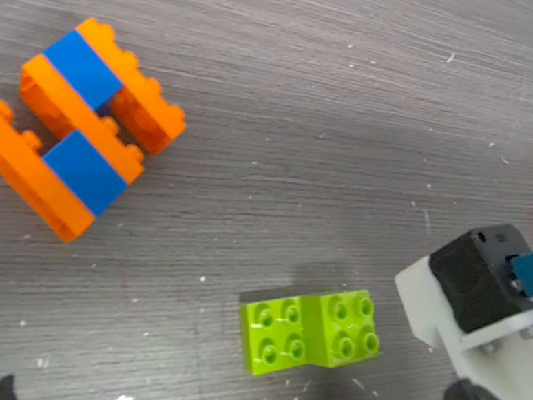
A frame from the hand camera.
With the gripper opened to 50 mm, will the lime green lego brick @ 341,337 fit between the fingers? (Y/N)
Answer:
Y
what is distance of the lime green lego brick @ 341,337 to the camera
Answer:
Roughly 227 mm from the viewpoint.
